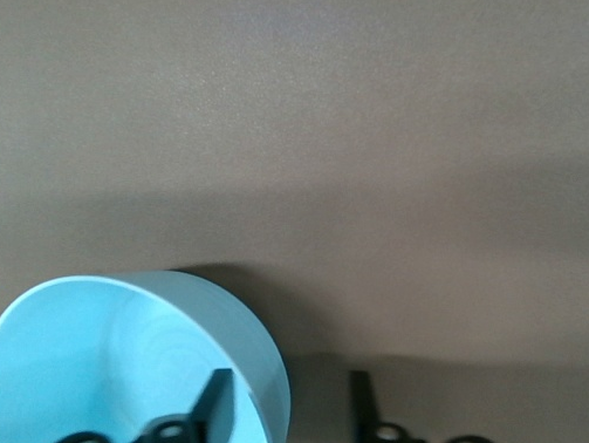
From the surface at 148,162, how far is the surface at 411,151? 10.4 cm
So how far away from us is the surface at 480,275 in this picture? 15.1 cm
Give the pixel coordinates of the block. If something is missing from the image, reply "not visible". not visible
camera to the blue bowl @ 96,359 distance pls
If something is missing from the image, reply "not visible". 20.7 cm
